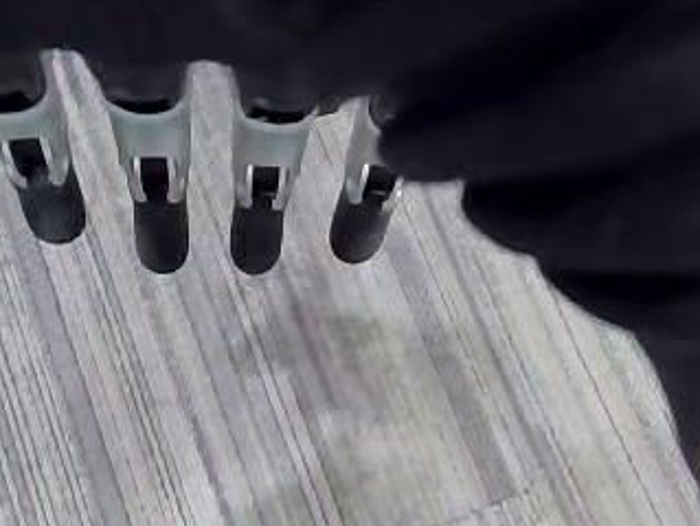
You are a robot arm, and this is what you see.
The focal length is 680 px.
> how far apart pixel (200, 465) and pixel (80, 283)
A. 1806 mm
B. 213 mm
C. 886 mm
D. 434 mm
B. 213 mm
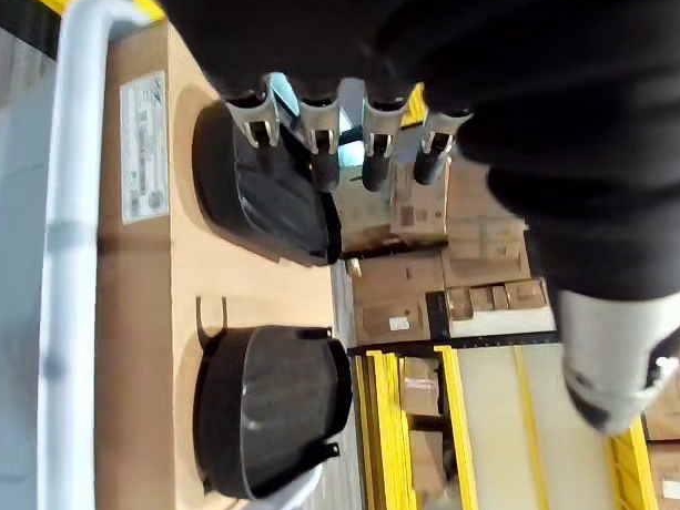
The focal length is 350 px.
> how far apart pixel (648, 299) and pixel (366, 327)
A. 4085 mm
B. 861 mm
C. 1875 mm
C. 1875 mm
